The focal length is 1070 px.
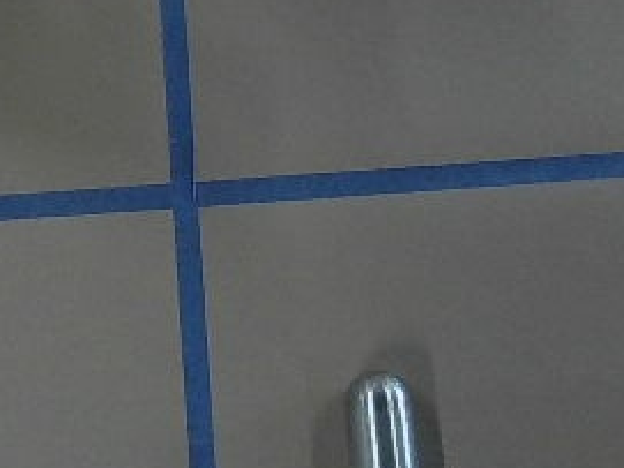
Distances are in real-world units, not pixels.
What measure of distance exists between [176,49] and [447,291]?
0.458ft

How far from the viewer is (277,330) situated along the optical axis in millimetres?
412

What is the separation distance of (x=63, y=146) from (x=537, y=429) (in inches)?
8.22

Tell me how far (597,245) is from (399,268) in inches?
2.98

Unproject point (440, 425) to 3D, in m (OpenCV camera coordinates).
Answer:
(0.048, 0.071, 0.416)

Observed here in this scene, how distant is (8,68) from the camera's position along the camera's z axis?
1.334 feet

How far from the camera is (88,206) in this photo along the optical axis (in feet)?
1.337

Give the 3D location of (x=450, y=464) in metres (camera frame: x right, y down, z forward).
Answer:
(0.051, 0.085, 0.416)

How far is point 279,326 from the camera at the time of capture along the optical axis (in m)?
0.412

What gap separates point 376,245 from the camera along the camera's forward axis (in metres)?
0.416

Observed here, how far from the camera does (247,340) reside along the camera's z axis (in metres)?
0.411

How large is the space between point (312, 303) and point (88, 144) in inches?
4.15

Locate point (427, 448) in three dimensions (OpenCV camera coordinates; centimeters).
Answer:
(4.2, 7.9, 41.5)

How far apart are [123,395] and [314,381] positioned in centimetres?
7.2

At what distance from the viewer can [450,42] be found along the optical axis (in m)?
0.420

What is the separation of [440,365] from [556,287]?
5.3cm

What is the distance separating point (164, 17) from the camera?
41.2 centimetres

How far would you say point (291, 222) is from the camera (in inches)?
16.28
